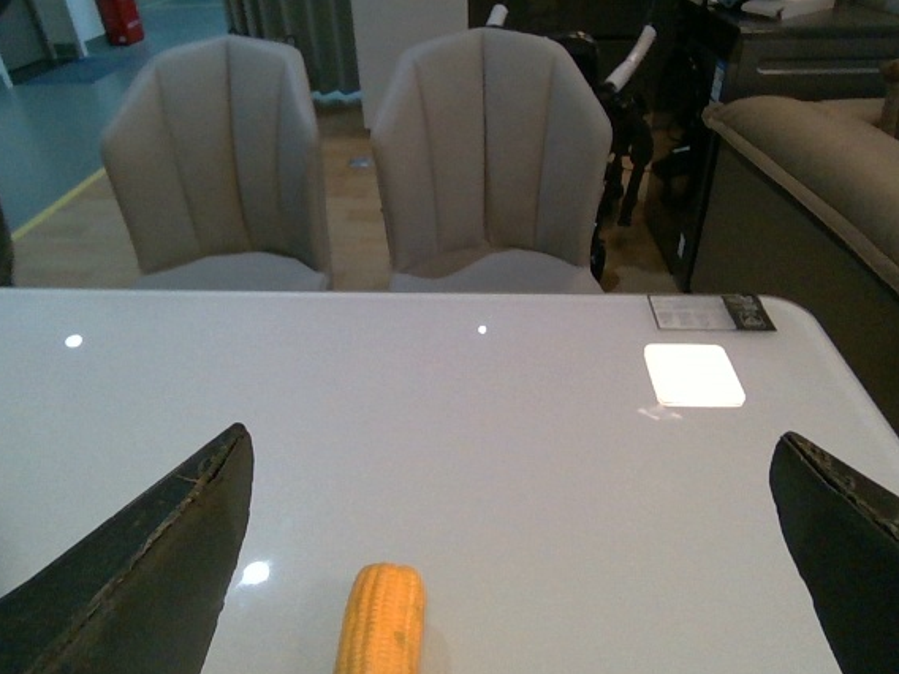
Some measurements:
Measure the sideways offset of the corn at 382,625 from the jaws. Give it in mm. left 53mm
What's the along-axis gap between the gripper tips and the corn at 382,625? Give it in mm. about 146mm
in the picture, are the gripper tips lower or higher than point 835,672 higher
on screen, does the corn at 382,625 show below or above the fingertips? below
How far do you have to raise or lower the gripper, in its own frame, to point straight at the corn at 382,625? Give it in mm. down 270mm
